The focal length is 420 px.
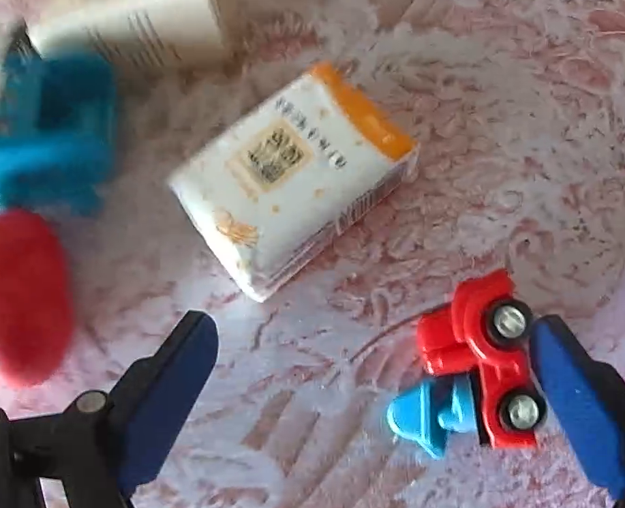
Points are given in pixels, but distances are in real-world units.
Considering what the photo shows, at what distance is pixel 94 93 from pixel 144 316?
0.10 m

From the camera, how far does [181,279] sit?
0.512ft

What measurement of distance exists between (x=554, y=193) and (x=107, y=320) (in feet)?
0.62

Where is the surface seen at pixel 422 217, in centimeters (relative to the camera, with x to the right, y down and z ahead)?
(4.1, -1.3, 15.1)

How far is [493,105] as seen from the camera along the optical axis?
16.1 cm

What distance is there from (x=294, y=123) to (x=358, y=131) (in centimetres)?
2.2

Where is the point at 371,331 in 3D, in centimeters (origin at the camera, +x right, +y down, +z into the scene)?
(2.0, 2.7, 14.3)

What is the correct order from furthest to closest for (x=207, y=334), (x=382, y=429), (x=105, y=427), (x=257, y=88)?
(x=257, y=88) → (x=382, y=429) → (x=207, y=334) → (x=105, y=427)

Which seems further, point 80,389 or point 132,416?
point 80,389

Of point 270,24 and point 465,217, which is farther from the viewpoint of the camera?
point 270,24

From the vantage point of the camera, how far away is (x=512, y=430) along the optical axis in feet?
0.32

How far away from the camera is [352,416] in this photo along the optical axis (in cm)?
13.6

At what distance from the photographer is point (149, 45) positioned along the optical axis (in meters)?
0.17

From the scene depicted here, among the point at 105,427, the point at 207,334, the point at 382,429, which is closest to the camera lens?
the point at 105,427

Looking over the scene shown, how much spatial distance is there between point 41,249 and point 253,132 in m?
0.09

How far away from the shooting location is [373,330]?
0.14 metres

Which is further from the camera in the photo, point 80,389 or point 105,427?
point 80,389

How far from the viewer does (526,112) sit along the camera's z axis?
15.8cm

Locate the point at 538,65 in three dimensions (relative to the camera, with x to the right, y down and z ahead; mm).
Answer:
(106, -89, 164)

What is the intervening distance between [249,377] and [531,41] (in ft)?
0.65

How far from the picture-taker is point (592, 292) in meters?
0.14

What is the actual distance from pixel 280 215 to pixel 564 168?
4.65 inches

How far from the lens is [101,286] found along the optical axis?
0.522ft
